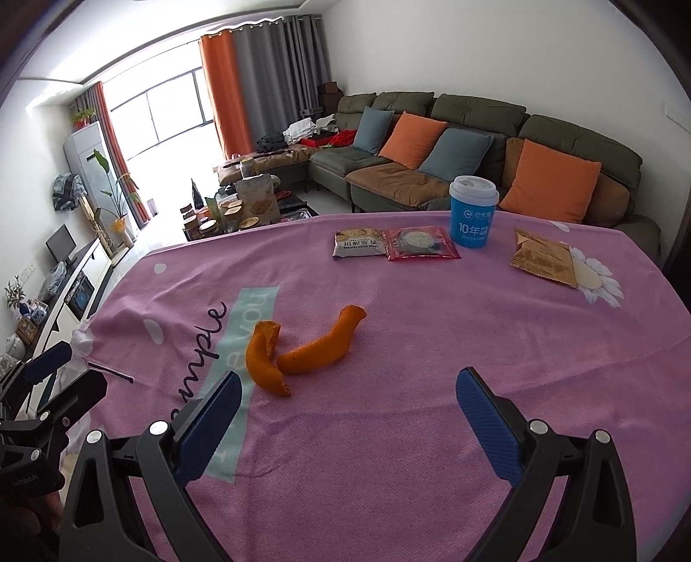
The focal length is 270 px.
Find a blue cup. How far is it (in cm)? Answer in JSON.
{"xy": [472, 212], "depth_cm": 26.1}
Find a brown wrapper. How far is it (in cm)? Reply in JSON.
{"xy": [542, 257], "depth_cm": 24.4}
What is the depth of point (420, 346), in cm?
20.3
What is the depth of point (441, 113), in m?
1.413
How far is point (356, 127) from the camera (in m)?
2.157
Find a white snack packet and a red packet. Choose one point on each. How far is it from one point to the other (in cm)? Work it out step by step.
White snack packet: pixel (359, 244), depth ≈ 29.4 cm
Red packet: pixel (421, 244), depth ≈ 29.3 cm
Offset across the image ≈ 7.1 cm
Depth offset = 29.4 − 29.3 = 0.1 cm
Total distance = √(offset across the image² + depth offset²) = √(7.1² + 0.1²) = 7.1 cm
